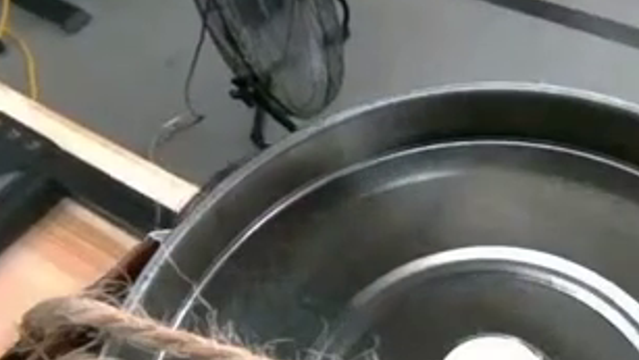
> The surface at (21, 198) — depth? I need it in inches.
around 16.8 inches
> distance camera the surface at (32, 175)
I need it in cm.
around 43.3 centimetres
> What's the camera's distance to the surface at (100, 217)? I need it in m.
around 0.423 metres
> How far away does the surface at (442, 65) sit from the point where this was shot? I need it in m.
around 1.694 metres
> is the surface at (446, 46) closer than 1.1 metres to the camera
no
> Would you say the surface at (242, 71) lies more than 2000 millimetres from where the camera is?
no
